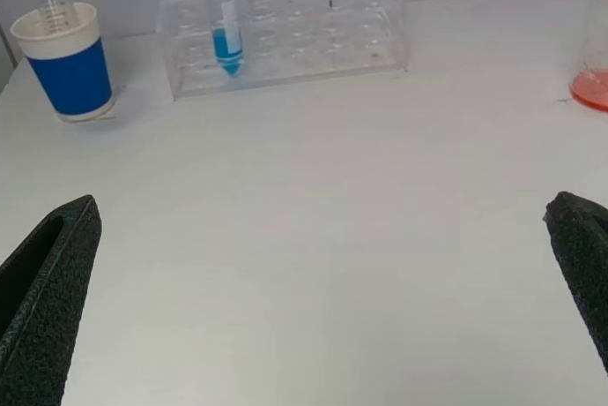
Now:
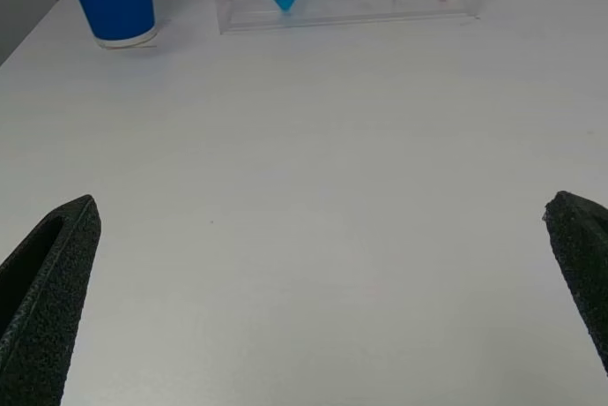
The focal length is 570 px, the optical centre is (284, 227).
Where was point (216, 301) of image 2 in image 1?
[193, 376]
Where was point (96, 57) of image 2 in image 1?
[59, 131]
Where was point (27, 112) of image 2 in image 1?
[2, 196]
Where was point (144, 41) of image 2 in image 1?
[104, 112]
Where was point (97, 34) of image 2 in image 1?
[59, 110]
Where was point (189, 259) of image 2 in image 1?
[166, 338]
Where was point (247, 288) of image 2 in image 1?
[218, 361]
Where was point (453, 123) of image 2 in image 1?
[387, 184]
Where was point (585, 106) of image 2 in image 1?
[500, 160]
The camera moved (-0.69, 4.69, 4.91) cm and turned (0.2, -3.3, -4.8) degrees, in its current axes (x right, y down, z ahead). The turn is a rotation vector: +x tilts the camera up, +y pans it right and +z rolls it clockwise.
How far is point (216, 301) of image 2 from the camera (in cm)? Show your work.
Match in image 1: (193, 376)
Lens distortion: small
Corrected for the turn = (193, 376) rotated by (-0.2, 3.3, 4.8) degrees = (214, 370)
Disparity in y = 370 - 301 = 69 px
Pixels from centre = 370 - 227 = 143 px
Depth = (focal length * move down - pixels from centre * move ahead) / disparity = (570 * 4.69 - 143 * 4.91) / 69 = (2673.3 - 702.13) / 69 = 1971.17 / 69 = 28.6 cm
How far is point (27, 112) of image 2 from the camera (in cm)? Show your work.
Match in image 1: (2, 196)
Lens distortion: small
Corrected for the turn = (2, 196) rotated by (-0.2, 3.3, 4.8) degrees = (45, 177)
Disparity in y = 177 - 112 = 65 px
Pixels from centre = 177 - 227 = -50 px
Depth = (focal length * move down - pixels from centre * move ahead) / disparity = (570 * 4.69 - (-50) * 4.91) / 65 = (2673.3 - (-245.5)) / 65 = 2918.8 / 65 = 44.9 cm
